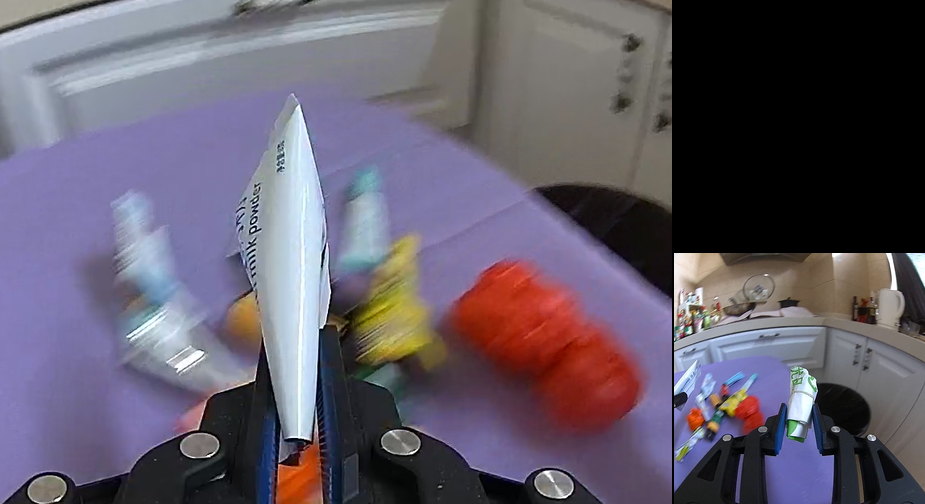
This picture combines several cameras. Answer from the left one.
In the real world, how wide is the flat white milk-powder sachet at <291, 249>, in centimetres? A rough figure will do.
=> About 2 cm.
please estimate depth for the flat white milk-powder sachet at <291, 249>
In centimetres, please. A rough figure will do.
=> About 11 cm.
